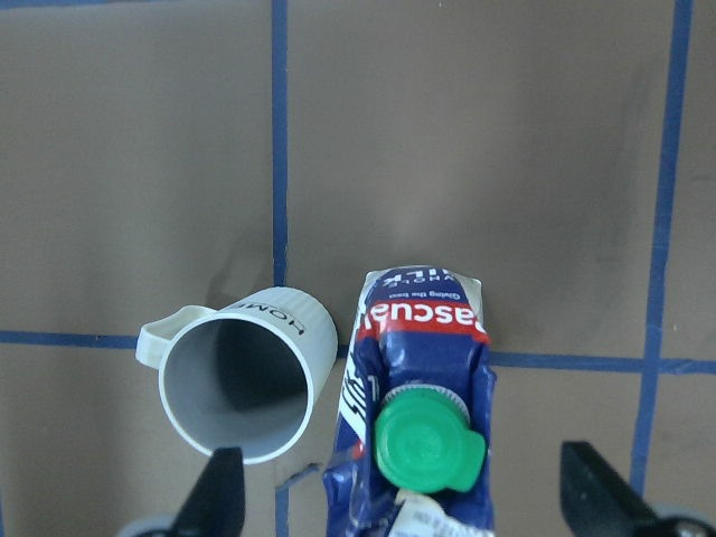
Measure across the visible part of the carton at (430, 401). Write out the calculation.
Real span ≈ 5.3 cm
Edge pixels: (339, 400), (490, 402)
Span in pixels = √((490 - 339)² + (402 - 400)²) = 151 px
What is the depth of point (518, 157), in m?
0.33
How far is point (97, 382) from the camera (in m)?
0.39
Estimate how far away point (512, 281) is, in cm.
33.9
